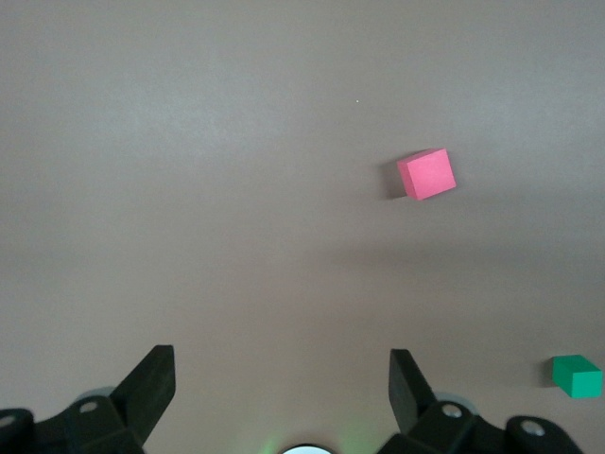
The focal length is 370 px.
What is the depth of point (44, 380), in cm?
68.5
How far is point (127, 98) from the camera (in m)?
0.577
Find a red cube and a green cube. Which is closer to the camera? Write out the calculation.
Red cube: at (427, 173), depth ~ 53.5 cm
Green cube: at (577, 375), depth ~ 61.5 cm
Compare the depths: 53.5 < 61.5
Closer to the camera: red cube
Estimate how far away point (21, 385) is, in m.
0.687
